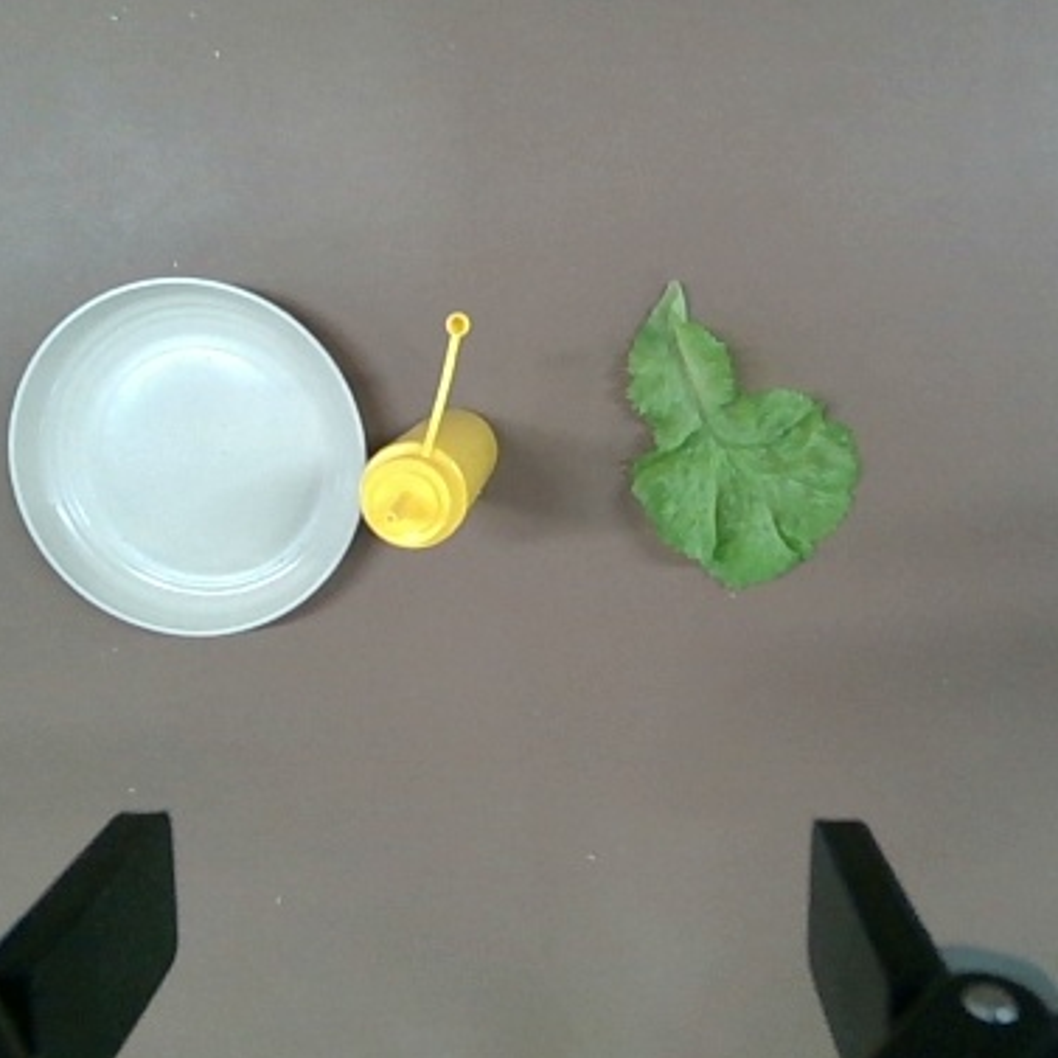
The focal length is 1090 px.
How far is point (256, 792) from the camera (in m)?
0.65
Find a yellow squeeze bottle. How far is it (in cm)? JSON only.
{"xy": [419, 486], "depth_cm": 46.0}
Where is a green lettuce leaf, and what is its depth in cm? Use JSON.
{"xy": [745, 481], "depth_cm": 60.4}
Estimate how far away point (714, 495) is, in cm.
60.2
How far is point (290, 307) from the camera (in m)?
0.60
